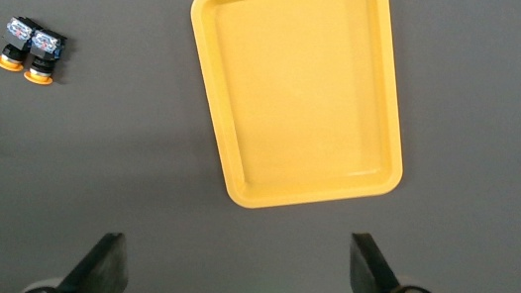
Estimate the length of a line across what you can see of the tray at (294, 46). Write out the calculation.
Physical span ≈ 26.8 cm
Edge pixels: (209, 104), (394, 73)
Span in the image = √((394 - 209)² + (104 - 73)²) = 188 px
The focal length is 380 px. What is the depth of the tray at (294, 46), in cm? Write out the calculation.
Distance = focal length × physical span / span in the image = 380 × 26.8 / 188 = 54.2 cm
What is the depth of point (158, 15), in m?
0.564
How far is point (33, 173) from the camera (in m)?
0.656
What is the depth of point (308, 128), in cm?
58.5
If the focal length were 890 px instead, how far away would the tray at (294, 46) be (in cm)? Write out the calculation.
Distance = focal length × physical span / span in the image = 890 × 26.8 / 188 = 126.9 cm
